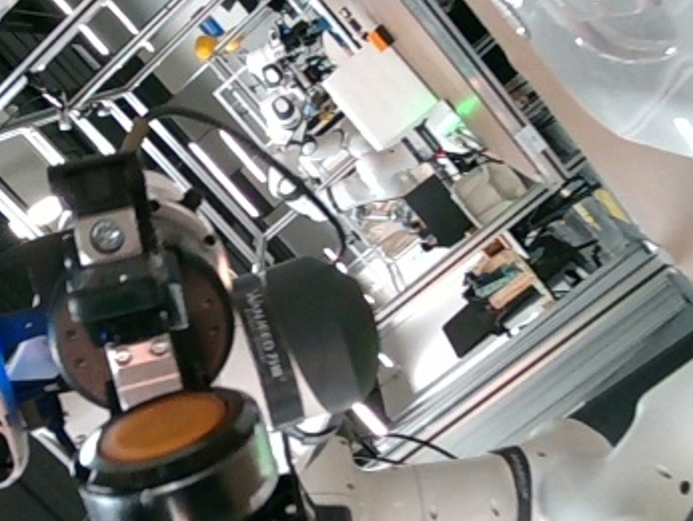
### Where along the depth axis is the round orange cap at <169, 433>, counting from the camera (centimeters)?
13

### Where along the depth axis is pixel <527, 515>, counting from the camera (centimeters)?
89

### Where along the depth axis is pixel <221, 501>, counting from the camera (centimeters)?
13

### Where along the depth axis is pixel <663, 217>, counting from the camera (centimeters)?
132

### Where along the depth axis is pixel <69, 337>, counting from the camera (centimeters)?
26

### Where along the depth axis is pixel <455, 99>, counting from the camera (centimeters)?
260

